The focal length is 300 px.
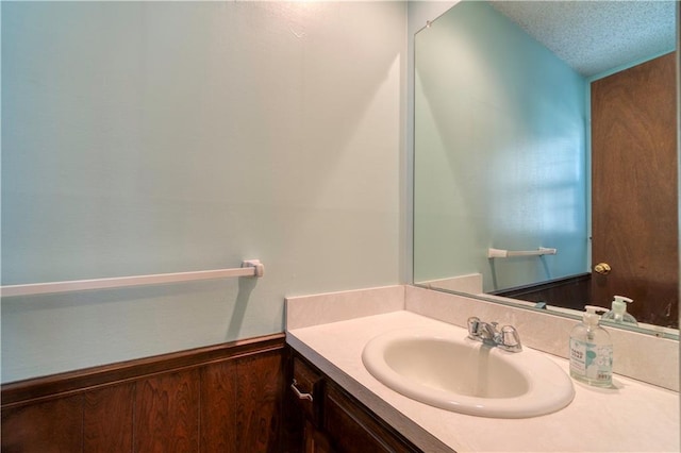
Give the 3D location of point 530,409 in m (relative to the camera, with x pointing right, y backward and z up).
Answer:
(0.36, -0.56, -0.35)

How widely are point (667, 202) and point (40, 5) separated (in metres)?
1.61

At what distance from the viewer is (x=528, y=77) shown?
1173 millimetres

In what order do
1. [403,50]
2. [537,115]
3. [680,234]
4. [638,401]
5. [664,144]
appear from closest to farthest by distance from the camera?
[680,234] → [638,401] → [664,144] → [537,115] → [403,50]

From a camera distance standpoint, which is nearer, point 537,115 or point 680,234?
point 680,234

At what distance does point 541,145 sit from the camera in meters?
1.09

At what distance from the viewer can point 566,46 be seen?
104 cm

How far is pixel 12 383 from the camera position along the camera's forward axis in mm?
679

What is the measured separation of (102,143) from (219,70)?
0.39 metres

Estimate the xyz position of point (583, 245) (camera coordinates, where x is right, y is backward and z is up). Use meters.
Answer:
(0.77, -0.94, -0.06)

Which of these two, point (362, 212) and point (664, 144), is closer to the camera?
point (664, 144)

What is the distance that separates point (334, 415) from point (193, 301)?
512 mm

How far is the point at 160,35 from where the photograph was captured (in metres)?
0.83

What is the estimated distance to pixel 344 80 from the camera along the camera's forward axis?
1152mm

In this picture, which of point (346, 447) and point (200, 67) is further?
point (200, 67)

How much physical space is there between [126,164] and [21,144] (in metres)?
0.20

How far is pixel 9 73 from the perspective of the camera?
673 mm

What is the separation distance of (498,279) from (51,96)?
1444 millimetres

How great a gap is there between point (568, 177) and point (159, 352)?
4.55ft

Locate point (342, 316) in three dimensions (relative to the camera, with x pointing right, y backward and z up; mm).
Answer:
(6, -1129, -343)

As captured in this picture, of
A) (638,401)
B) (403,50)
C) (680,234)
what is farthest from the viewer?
(403,50)

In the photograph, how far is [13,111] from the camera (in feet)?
2.23

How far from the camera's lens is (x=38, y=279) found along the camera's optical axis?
2.30ft
